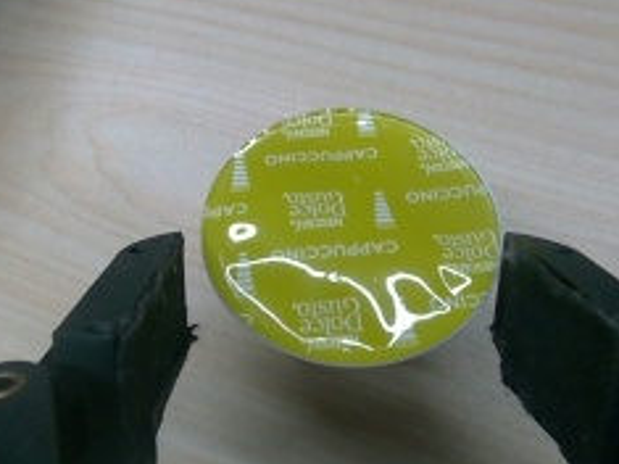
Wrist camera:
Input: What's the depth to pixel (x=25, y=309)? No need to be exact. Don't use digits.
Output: Fourteen centimetres.
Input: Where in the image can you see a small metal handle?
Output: Not in view.
